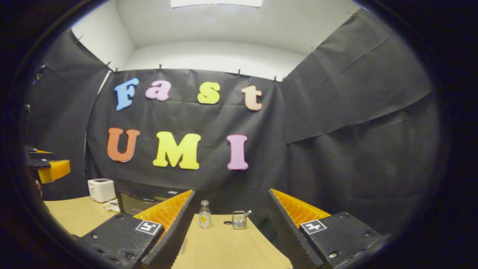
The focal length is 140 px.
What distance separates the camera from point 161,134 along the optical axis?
3.132ft

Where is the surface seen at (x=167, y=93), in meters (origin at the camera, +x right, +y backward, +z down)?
(-0.612, -1.051, -0.407)

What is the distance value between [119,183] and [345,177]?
58.59 inches

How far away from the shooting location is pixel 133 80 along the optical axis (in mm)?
952

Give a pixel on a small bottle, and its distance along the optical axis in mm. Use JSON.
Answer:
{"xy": [205, 214], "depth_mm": 610}

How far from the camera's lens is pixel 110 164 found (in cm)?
71.0

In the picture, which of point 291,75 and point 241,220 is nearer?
point 241,220

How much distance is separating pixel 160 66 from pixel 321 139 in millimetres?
1557

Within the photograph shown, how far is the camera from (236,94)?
1220 millimetres

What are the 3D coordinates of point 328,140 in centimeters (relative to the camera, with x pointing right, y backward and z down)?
(55.0, -72.8, 4.3)

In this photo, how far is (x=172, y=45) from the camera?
1.615 m

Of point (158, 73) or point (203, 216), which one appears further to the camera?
point (158, 73)

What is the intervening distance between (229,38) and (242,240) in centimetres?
274.3

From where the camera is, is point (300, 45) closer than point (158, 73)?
No

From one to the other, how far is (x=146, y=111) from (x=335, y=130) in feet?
4.481

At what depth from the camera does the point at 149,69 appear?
103.8cm

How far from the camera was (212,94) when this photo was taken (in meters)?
1.158

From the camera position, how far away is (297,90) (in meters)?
1.076

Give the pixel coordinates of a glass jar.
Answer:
(238, 220)
